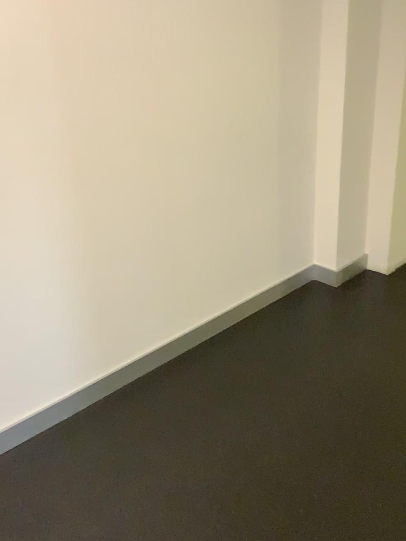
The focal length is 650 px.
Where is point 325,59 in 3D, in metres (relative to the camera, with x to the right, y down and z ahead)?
(0.48, -0.83, 2.57)

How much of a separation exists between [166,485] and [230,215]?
1.09m

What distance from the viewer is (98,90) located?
2.00 metres

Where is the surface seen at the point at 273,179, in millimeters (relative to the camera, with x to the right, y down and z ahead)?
(294, -380, 2710)

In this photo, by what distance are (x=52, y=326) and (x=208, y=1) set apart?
119cm

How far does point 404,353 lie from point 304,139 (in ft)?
3.19

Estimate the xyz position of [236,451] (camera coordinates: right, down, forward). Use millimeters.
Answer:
(108, 578, 2071)

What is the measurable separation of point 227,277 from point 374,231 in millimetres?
802

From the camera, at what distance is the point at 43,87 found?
1.87 m

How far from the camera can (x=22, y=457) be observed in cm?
209

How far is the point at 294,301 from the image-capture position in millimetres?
2929

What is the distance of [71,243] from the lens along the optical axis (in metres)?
2.09

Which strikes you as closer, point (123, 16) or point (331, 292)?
point (123, 16)

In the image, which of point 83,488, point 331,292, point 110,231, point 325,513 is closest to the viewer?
point 325,513

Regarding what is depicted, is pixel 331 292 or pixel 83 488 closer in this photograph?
pixel 83 488

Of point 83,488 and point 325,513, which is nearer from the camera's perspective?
point 325,513

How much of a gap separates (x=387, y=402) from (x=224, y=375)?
0.60m

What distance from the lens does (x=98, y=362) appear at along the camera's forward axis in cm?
232

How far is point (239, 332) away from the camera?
2.72m

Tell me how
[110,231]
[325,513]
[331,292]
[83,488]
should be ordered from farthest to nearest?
[331,292] → [110,231] → [83,488] → [325,513]

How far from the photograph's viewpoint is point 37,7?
1.79 m

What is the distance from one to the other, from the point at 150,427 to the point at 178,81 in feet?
3.82

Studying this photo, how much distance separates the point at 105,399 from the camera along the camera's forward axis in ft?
7.69
